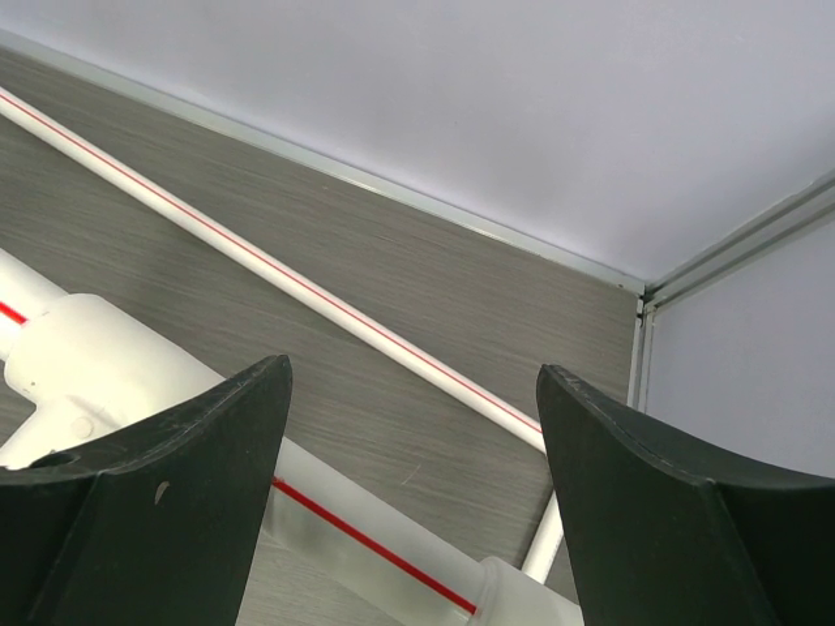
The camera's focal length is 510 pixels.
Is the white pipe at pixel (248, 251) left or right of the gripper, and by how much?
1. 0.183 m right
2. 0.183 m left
2
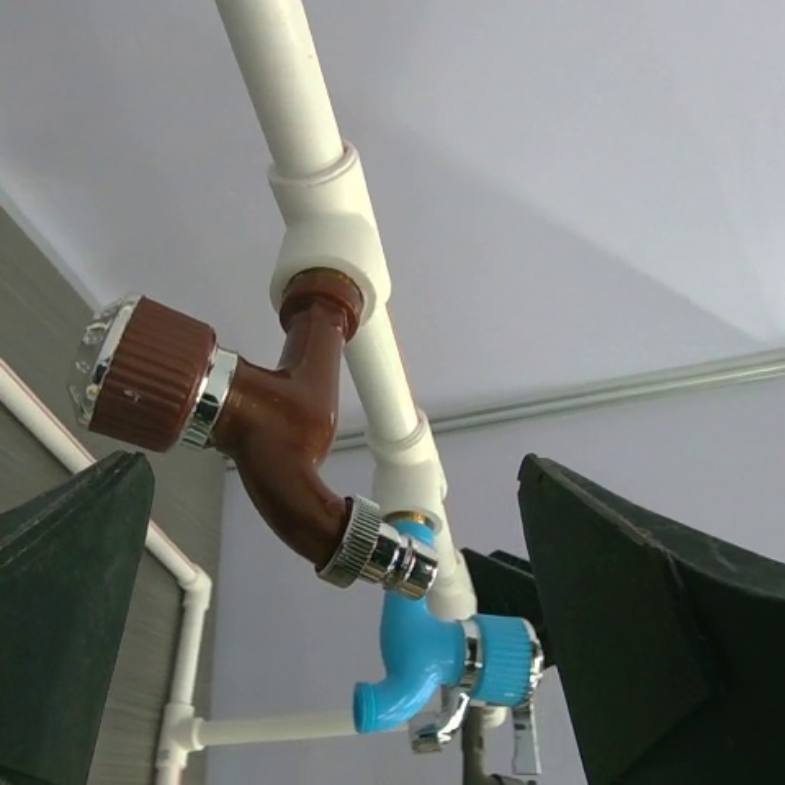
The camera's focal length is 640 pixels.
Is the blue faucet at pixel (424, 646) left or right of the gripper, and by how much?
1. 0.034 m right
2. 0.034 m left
1
